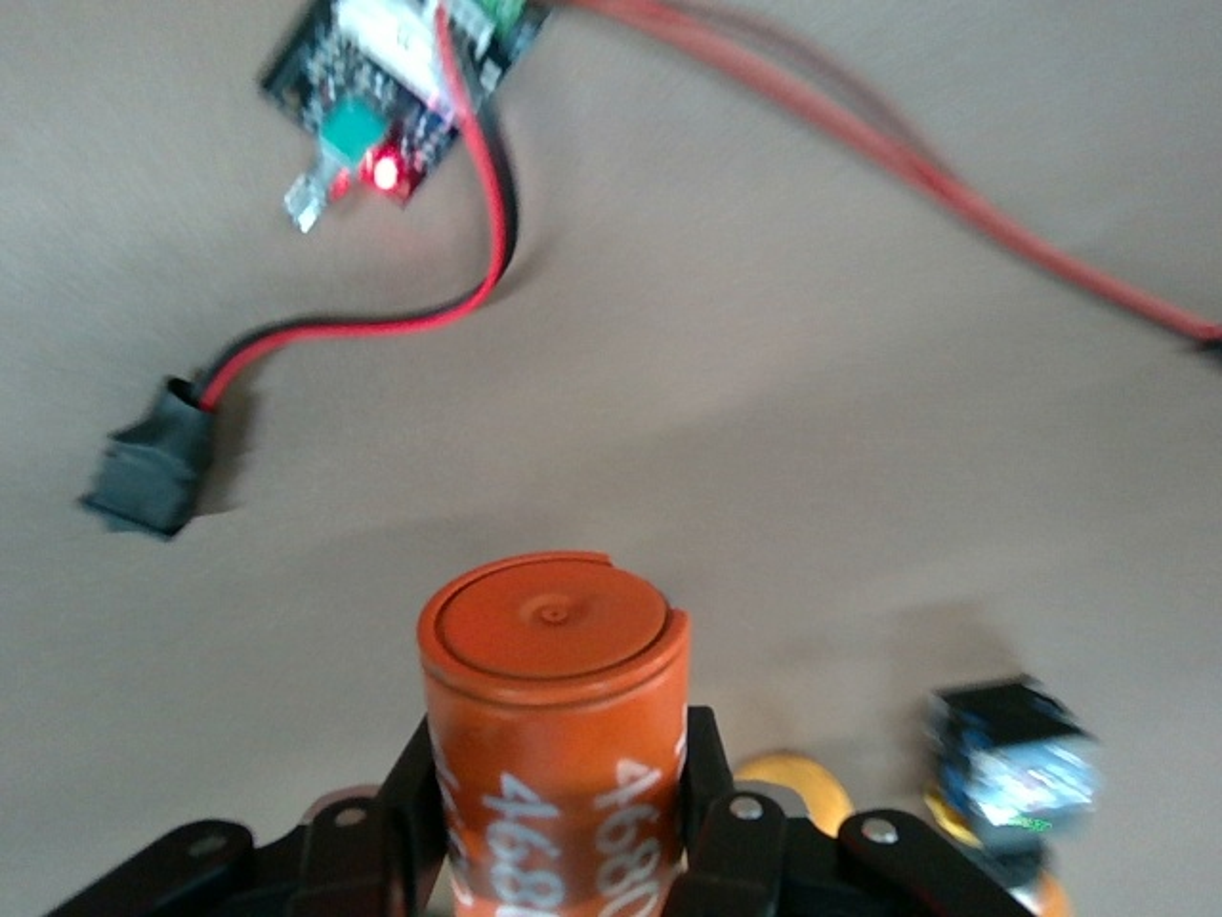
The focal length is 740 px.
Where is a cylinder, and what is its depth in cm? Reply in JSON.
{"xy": [554, 738], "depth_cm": 10.3}
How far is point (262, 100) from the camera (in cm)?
15.0
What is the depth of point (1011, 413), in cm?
19.7
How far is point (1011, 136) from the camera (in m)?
0.168
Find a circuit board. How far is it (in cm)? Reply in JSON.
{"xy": [394, 79], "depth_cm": 14.5}
